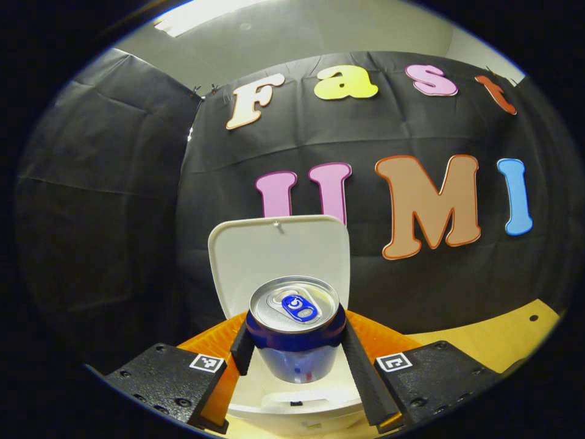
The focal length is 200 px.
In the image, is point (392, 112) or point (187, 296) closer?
point (392, 112)

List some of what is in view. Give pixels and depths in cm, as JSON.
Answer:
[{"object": "pop can", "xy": [294, 328], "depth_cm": 8.9}]

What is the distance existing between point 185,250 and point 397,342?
32.09 inches

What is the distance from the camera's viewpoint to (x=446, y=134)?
37.3 centimetres

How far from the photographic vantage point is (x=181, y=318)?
0.656 metres

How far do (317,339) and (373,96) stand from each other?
0.714 m

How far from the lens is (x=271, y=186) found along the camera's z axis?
604mm

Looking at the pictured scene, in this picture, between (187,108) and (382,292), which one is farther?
(187,108)

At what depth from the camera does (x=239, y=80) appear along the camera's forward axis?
72.6 centimetres

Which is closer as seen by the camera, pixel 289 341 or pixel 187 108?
pixel 289 341

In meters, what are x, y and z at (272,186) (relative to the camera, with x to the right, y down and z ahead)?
(-0.065, -0.118, 0.604)

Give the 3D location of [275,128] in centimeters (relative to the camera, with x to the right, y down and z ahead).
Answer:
(-6.1, -35.8, 60.3)

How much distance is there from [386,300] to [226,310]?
0.461 metres

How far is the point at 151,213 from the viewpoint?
1.925 feet

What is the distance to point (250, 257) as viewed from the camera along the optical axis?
23.4 centimetres

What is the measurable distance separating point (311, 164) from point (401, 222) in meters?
0.314

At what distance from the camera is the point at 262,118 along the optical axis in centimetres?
63.0

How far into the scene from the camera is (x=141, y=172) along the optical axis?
0.525m
